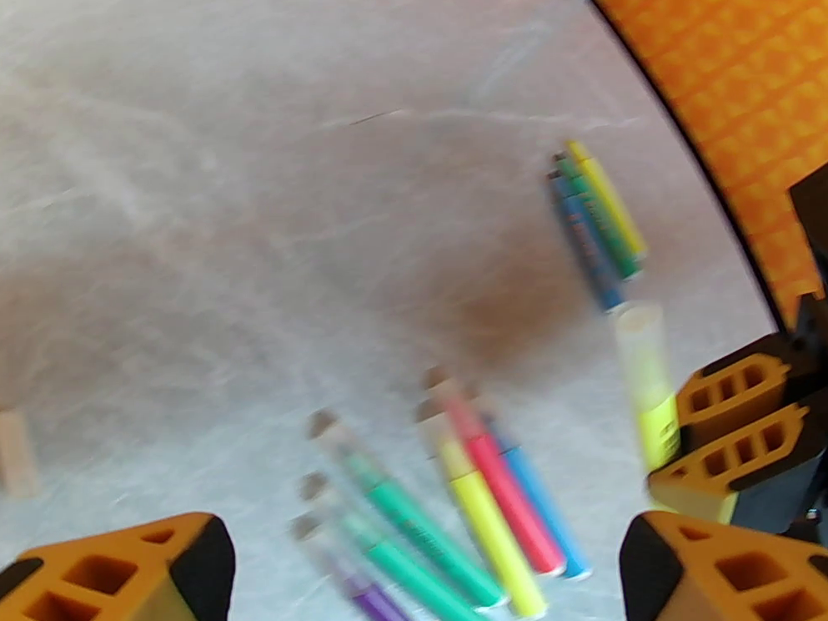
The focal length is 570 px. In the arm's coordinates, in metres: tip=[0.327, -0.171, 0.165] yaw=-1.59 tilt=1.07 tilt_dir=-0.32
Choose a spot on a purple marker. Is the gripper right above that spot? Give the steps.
Purple marker: pixel (328, 555)
Where the gripper would land: (210, 529)
Gap right in the image ~ 0.055 m
Gap up in the image ~ -0.008 m
Image right, in the arm's axes = (cos(yaw), sin(yaw)) = (cos(-1.59), sin(-1.59)) = (-0.019, -1.000)
Image up, in the arm's axes = (-sin(yaw), cos(yaw)) = (1.000, -0.019)
Move = gap right * image right + gap up * image up = 0.055 * (-0.019, -1.000) + (-0.008) * (1.000, -0.019) = (-0.009, -0.055) m
Goal = tip + move = (0.327, -0.171) + (-0.009, -0.055) = (0.318, -0.226) m
Length of the move = sqrt((-0.009)**2 + (-0.055)**2) = 0.056 m
Lined up (within 0.02 m)? 0.056 >= 0.02, so no
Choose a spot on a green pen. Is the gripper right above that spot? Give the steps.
Green pen: pixel (384, 493)
Where the gripper would land: (210, 529)
Gap right in the image ~ 0.079 m
Gap up in the image ~ 0.023 m
Image right, in the arm's axes = (cos(yaw), sin(yaw)) = (cos(-1.59), sin(-1.59)) = (-0.019, -1.000)
Image up, in the arm's axes = (-sin(yaw), cos(yaw)) = (1.000, -0.019)
Move = gap right * image right + gap up * image up = 0.079 * (-0.019, -1.000) + 0.023 * (1.000, -0.019) = (0.021, -0.079) m
Goal = tip + move = (0.327, -0.171) + (0.021, -0.079) = (0.348, -0.250) m
Length of the move = sqrt(0.021**2 + (-0.079)**2) = 0.082 m
Lined up (within 0.02 m)? 0.082 >= 0.02, so no
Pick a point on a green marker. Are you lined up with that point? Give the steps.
Green marker: pixel (625, 261)
Where the gripper would land: (210, 529)
Gap right in the image ~ 0.296 m
Gap up in the image ~ 0.205 m
Image right, in the arm's axes = (cos(yaw), sin(yaw)) = (cos(-1.59), sin(-1.59)) = (-0.019, -1.000)
Image up, in the arm's axes = (-sin(yaw), cos(yaw)) = (1.000, -0.019)
Move = gap right * image right + gap up * image up = 0.296 * (-0.019, -1.000) + 0.205 * (1.000, -0.019) = (0.199, -0.300) m
Goal = tip + move = (0.327, -0.171) + (0.199, -0.300) = (0.526, -0.471) m
Length of the move = sqrt(0.199**2 + (-0.300)**2) = 0.360 m
Lined up (within 0.02 m)? 0.360 >= 0.02, so no
